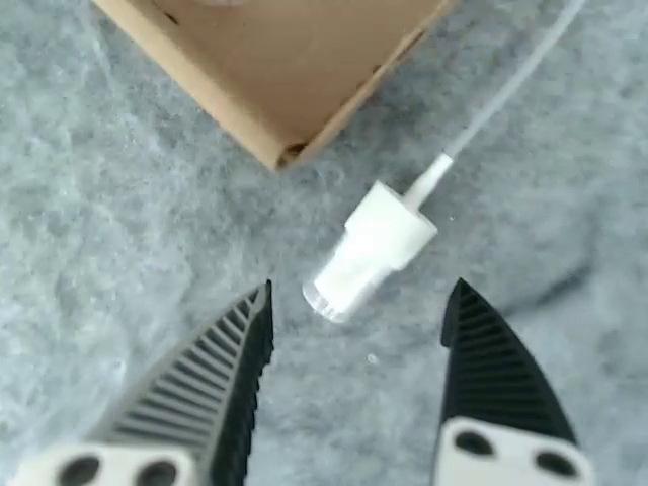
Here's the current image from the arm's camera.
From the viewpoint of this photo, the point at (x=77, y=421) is 16.7 cm away.
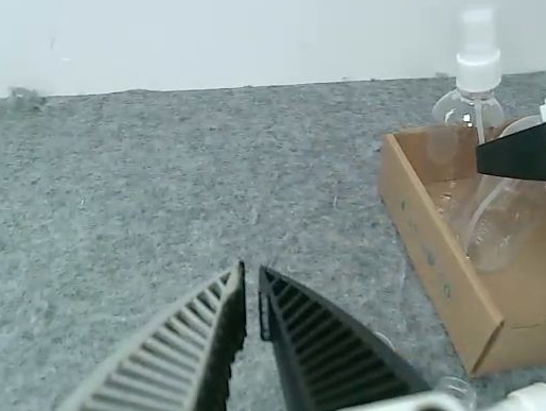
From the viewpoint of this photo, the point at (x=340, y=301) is 29.0 cm away.
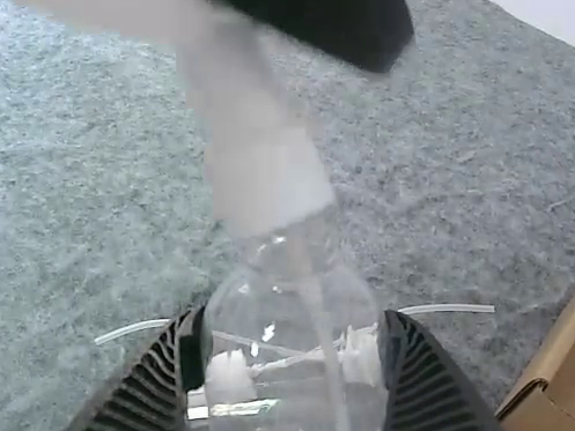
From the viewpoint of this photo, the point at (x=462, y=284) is 31.8 cm away.
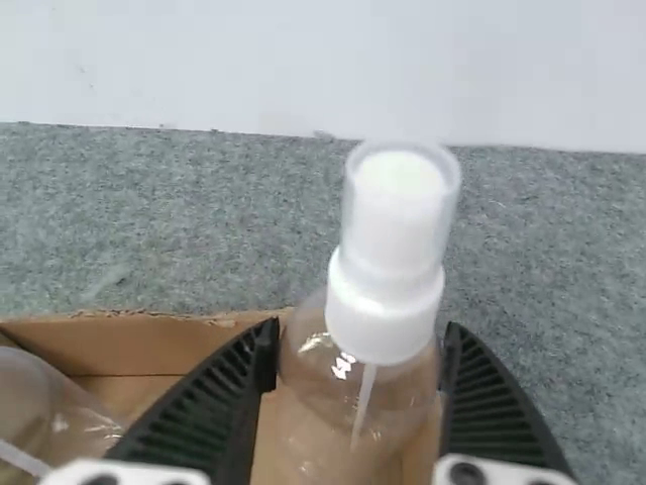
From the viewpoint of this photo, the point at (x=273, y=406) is 20.2 cm away.
